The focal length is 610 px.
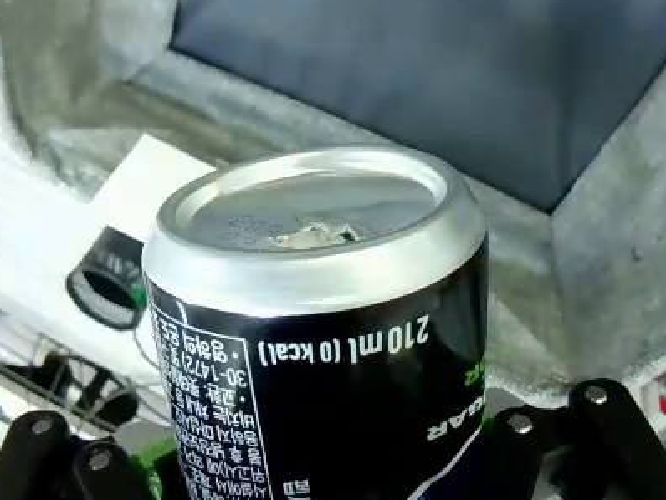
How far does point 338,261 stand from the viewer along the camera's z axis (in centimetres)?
8.8

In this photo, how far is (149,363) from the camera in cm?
77.3

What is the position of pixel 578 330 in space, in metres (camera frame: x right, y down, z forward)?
(0.114, 0.038, 0.267)

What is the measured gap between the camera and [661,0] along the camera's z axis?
201mm

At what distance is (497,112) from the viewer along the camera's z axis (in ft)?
0.848

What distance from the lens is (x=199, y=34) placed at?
0.266 m

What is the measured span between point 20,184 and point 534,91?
54.2cm

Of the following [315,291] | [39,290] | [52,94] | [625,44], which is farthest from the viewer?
[39,290]

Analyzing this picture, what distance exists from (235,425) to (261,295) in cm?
2.4

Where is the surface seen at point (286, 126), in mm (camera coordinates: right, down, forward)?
(-21, -58, 281)

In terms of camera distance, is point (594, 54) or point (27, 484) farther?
point (594, 54)

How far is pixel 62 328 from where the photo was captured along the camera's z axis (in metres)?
0.777

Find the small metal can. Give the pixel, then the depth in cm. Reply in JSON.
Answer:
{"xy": [318, 355], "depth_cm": 8.9}

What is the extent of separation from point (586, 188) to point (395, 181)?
0.599ft

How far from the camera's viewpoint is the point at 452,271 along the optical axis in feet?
0.313

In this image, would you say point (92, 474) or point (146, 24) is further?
point (146, 24)

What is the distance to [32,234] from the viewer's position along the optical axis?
64.5 centimetres

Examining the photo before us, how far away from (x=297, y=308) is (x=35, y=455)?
6.2 centimetres
